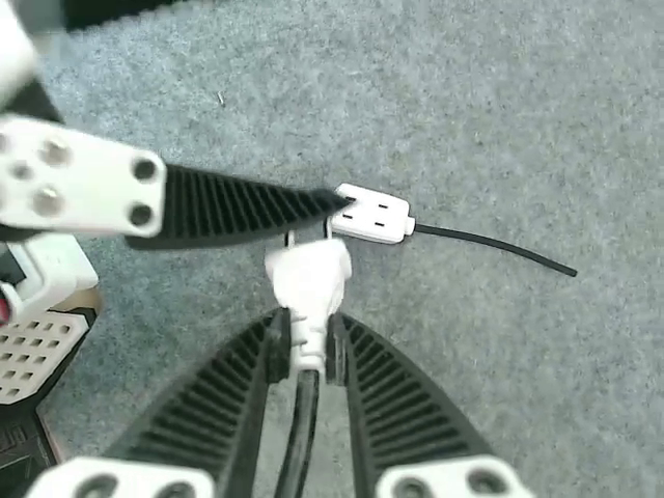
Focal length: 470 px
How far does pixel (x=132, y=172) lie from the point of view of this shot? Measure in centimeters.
11.1 cm
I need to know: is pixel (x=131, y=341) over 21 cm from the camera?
Yes
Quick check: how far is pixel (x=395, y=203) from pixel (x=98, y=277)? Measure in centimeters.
19.0 cm
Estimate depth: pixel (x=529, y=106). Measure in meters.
0.348 m
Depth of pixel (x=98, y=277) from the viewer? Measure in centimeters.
28.3 cm
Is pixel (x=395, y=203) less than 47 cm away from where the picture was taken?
Yes
